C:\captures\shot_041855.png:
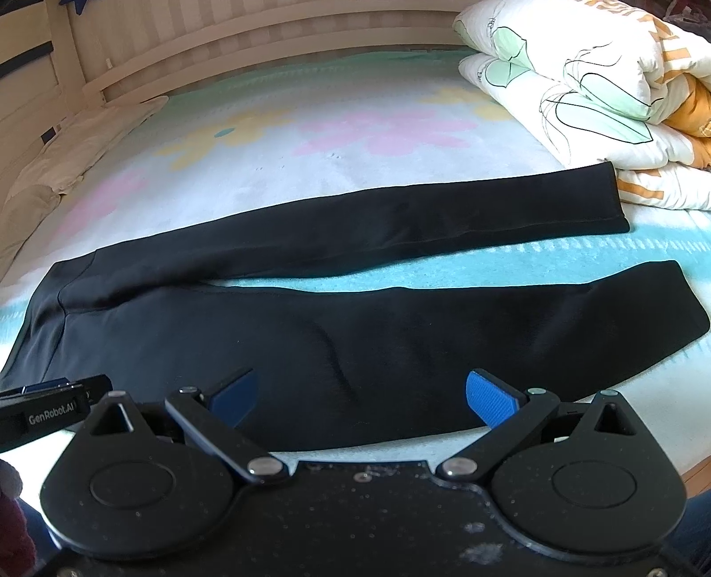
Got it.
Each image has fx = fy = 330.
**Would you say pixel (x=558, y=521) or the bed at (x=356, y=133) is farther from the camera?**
bed at (x=356, y=133)

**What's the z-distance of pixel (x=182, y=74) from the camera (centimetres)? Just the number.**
93.5

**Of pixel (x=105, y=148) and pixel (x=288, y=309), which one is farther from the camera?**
pixel (x=105, y=148)

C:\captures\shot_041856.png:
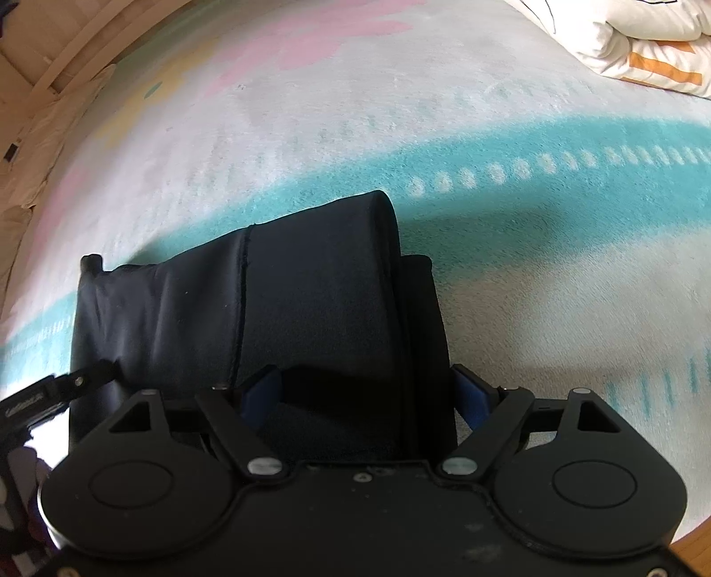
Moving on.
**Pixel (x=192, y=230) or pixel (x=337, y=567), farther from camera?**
pixel (x=192, y=230)

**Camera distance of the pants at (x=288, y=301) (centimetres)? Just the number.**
13.2

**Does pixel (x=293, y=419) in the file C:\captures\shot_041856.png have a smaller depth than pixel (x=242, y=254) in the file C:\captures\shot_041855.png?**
yes

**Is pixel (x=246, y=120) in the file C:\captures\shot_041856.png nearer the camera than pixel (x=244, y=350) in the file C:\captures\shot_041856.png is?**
no

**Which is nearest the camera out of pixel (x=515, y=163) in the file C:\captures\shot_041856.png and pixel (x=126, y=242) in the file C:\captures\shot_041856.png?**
pixel (x=515, y=163) in the file C:\captures\shot_041856.png

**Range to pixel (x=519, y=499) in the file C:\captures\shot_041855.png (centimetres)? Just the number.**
4.6

